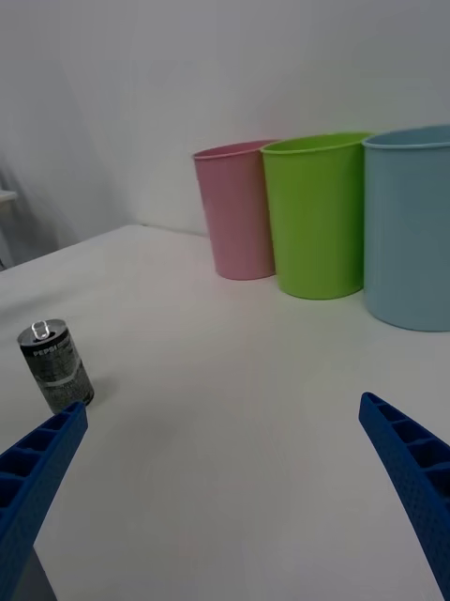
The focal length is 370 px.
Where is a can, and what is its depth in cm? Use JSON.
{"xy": [55, 365], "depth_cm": 39.4}
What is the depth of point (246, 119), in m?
0.711
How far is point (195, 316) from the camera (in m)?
0.591
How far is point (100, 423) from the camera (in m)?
0.406
